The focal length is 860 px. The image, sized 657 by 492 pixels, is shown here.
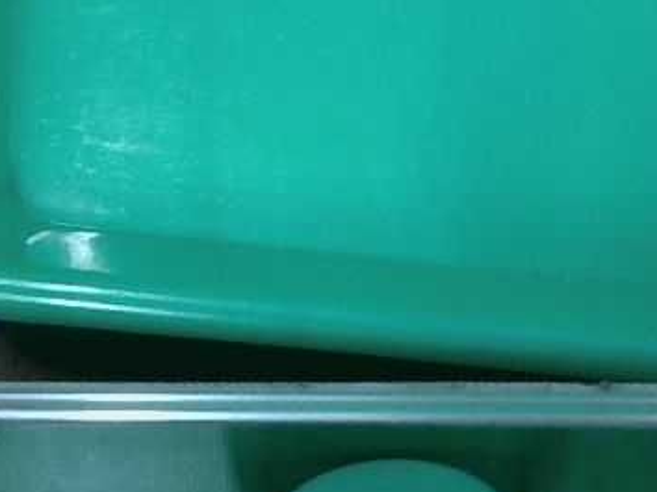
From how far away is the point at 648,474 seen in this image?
0.15 metres

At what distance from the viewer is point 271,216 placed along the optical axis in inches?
8.54

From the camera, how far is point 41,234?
0.707ft

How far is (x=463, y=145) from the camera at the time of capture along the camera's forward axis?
0.21 metres

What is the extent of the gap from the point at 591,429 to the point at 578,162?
0.272 ft

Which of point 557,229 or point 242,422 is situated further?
point 557,229

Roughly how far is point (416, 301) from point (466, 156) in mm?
39

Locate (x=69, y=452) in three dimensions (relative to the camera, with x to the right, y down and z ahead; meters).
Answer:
(-0.047, 0.037, 0.156)

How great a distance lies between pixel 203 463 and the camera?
0.15 meters

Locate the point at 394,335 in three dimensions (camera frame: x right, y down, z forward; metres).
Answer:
(0.015, 0.020, 0.193)

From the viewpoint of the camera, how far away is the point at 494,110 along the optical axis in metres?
0.21

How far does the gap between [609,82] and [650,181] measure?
26 millimetres

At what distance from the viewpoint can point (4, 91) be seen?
217mm

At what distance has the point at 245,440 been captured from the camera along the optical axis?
15.4 cm

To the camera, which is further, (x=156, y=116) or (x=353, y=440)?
(x=156, y=116)

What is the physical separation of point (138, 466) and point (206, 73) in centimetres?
10.2

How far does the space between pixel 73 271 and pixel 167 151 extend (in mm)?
38

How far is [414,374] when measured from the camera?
21.4 centimetres

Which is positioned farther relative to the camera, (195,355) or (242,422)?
(195,355)

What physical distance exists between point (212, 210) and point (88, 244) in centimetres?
3.1

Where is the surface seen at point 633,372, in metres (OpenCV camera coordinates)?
(0.070, 0.029, 0.192)
